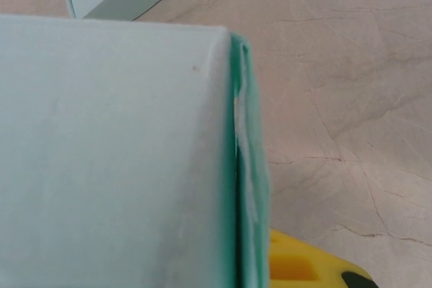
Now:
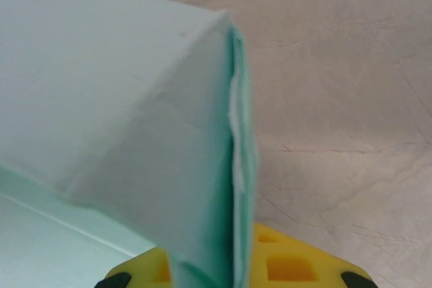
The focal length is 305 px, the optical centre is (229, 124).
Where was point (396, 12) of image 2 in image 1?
[312, 49]
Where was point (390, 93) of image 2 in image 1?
[302, 115]
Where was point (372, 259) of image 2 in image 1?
hidden
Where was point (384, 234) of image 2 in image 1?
[287, 233]
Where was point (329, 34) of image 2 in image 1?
[260, 62]
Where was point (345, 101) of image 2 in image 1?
[268, 119]
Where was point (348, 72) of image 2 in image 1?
[271, 95]
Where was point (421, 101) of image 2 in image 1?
[324, 123]
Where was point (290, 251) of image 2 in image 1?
on the gripper
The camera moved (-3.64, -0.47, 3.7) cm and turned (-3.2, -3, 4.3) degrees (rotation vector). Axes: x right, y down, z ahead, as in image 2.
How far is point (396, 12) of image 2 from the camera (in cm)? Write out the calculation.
Match in image 1: (312, 49)
Lens distortion: small
With the camera's turn undone = (312, 49) rotated by (3.2, 3, -4.3) degrees = (324, 22)
Shift in x = 324 - 396 = -72 px
Pixels from centre = 324 - 229 = 95 px
Depth = (focal length × move right - pixels from centre × move ahead) / shift = (305 × (-3.64) - 95 × 3.7) / (-72) = (-1110.2 - 351.5) / (-72) = -1461.7 / (-72) = 20.3 cm
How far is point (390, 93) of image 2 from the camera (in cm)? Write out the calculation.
Match in image 1: (302, 115)
Lens distortion: small
With the camera's turn undone = (302, 115) rotated by (3.2, 3, -4.3) degrees = (318, 92)
Shift in x = 318 - 390 = -72 px
Pixels from centre = 318 - 229 = 89 px
Depth = (focal length × move right - pixels from centre × move ahead) / shift = (305 × (-3.64) - 89 × 3.7) / (-72) = (-1110.2 - 329.3) / (-72) = -1439.5 / (-72) = 20.0 cm
